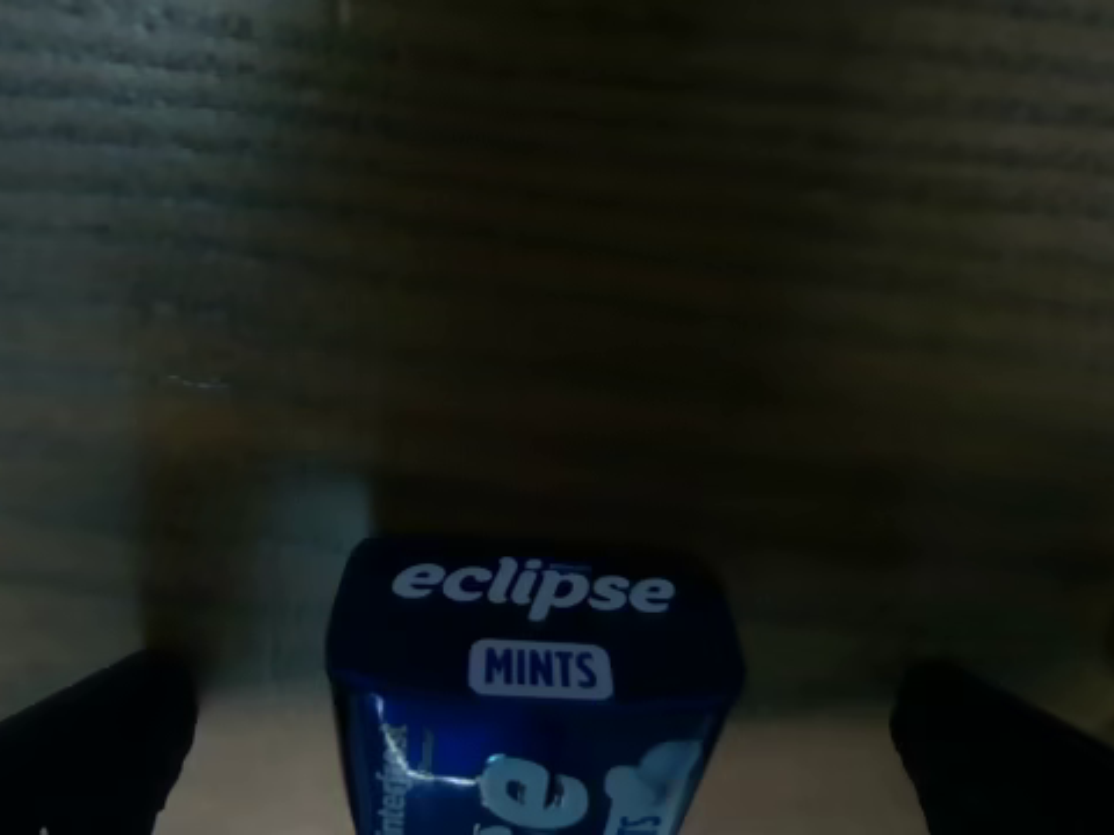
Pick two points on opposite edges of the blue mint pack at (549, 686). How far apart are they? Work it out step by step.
Actual span ≈ 3.8 cm
Edges: (335, 686), (739, 686)
Span in pixels = 739 − 335 = 404 px
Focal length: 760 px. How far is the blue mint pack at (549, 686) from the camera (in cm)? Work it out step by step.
Depth = focal length × actual span / span in pixels = 760 × 3.8 / 404 = 7.1 cm
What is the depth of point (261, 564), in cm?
8.5
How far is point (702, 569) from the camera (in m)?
0.088
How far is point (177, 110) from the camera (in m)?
0.061
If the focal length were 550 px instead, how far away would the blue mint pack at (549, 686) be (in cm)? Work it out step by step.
Depth = focal length × actual span / span in pixels = 550 × 3.8 / 404 = 5.2 cm
